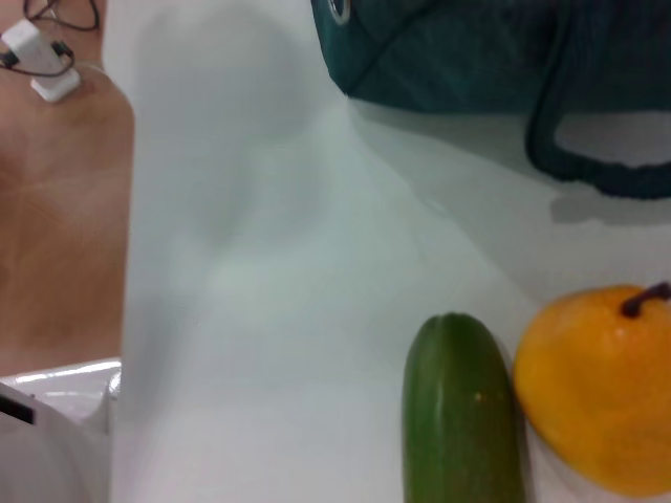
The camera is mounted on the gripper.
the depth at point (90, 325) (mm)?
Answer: 1459
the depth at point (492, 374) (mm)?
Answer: 249
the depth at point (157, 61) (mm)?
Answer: 404
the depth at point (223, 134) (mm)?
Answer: 369
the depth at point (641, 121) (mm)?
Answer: 310
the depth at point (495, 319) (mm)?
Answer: 289
